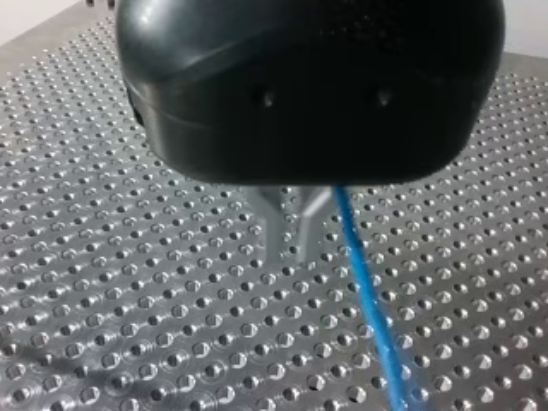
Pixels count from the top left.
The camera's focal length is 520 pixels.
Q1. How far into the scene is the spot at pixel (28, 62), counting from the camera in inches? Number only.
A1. 20.3

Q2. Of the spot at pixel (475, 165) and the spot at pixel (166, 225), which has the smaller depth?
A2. spot at pixel (166, 225)

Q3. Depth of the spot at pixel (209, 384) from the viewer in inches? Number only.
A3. 9.9

